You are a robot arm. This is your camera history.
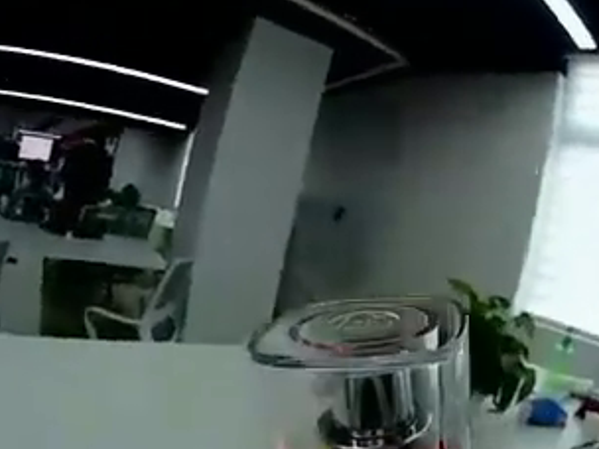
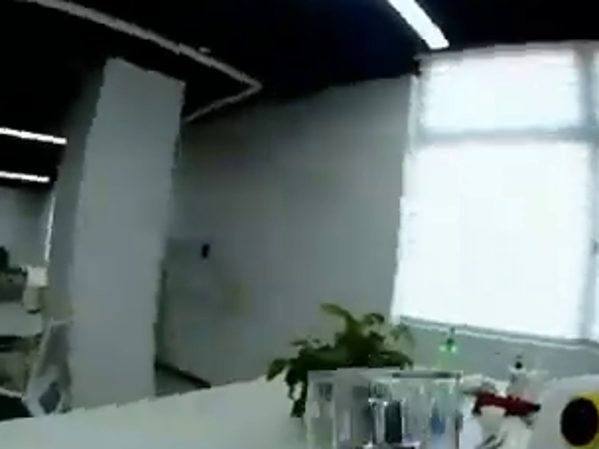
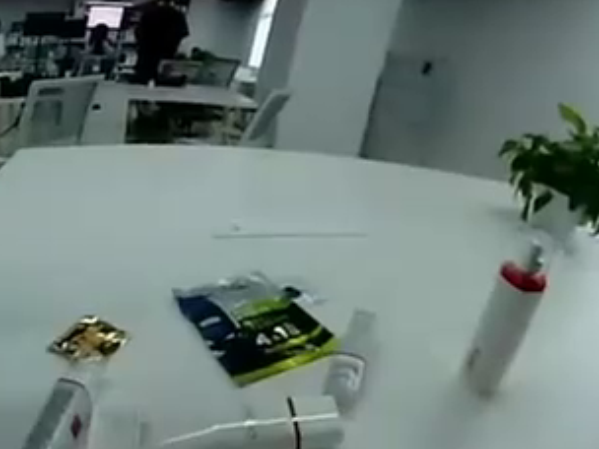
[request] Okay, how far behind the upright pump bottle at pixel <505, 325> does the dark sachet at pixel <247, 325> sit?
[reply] About 0.08 m.
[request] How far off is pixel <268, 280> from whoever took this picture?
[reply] Looks like 0.50 m.
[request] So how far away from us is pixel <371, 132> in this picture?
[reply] About 4.15 m from the camera.
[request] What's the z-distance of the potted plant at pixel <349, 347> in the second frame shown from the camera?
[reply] 0.96 m or so.
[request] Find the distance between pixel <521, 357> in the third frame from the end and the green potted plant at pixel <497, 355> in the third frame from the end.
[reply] ~0.08 m
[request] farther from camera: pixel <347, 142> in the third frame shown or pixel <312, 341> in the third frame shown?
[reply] It would be pixel <347, 142> in the third frame shown.
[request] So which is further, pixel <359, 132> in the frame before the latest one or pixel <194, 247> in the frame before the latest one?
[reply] Looks like pixel <194, 247> in the frame before the latest one.
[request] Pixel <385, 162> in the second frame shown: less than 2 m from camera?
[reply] No.
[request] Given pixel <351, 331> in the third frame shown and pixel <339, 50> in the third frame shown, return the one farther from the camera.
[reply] Pixel <339, 50> in the third frame shown lies farther out.
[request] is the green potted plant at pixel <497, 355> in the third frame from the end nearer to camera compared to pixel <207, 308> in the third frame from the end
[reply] Yes.
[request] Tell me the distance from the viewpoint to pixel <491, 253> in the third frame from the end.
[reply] 2.49 m.
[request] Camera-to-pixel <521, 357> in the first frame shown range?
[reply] That's 0.87 m.
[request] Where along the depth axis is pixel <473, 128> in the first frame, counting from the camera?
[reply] Roughly 2.82 m from the viewpoint.
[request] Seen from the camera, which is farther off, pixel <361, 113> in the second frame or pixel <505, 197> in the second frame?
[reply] Pixel <361, 113> in the second frame is further away.
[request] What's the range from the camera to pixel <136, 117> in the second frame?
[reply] Roughly 2.95 m.
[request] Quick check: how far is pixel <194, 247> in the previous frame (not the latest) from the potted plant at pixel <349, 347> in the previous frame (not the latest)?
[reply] It comes to 3.06 m.
